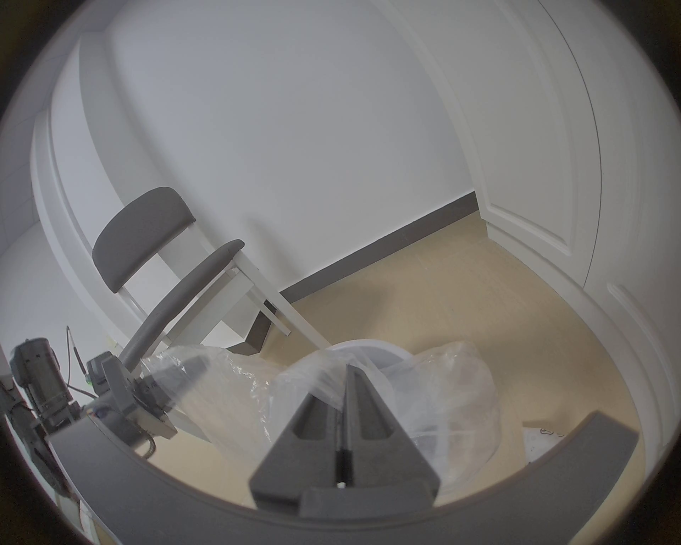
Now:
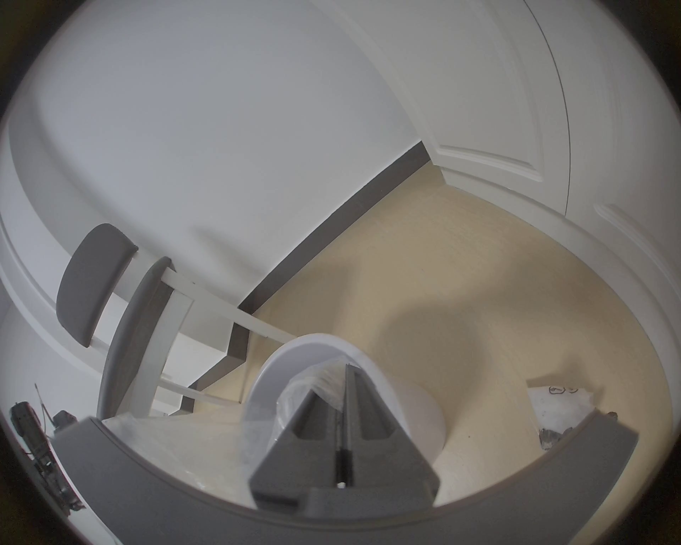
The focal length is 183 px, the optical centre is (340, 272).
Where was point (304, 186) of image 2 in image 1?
[360, 208]
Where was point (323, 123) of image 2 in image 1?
[390, 157]
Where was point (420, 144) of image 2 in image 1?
[473, 194]
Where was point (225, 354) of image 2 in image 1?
[243, 340]
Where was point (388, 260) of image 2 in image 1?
[422, 294]
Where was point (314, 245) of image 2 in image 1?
[354, 263]
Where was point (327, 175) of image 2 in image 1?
[383, 204]
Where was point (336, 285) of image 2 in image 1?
[369, 305]
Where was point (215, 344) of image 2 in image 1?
[237, 328]
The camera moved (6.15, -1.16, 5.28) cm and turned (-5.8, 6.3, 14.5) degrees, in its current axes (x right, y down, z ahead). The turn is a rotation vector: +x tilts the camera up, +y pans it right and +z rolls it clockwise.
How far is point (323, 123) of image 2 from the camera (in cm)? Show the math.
Same point in image 1: (390, 157)
Lens distortion: too large to triangulate
Depth by eye ≈ 51.4 cm
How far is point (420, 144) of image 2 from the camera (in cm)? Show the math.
Same point in image 1: (473, 194)
Lens distortion: too large to triangulate
Depth by eye ≈ 60.5 cm
